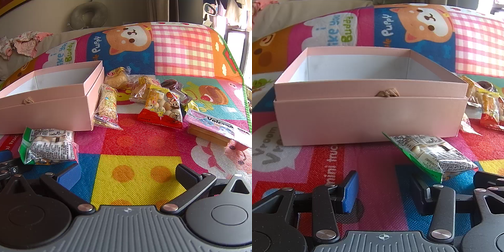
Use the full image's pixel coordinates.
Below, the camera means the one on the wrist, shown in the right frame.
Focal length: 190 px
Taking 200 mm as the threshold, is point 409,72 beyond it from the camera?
yes
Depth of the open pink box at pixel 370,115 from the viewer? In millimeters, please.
186 mm
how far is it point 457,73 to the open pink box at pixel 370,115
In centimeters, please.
34.7 cm
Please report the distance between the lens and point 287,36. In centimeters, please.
39.3 cm
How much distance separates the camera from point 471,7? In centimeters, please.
86.0 cm
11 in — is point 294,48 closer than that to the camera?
no
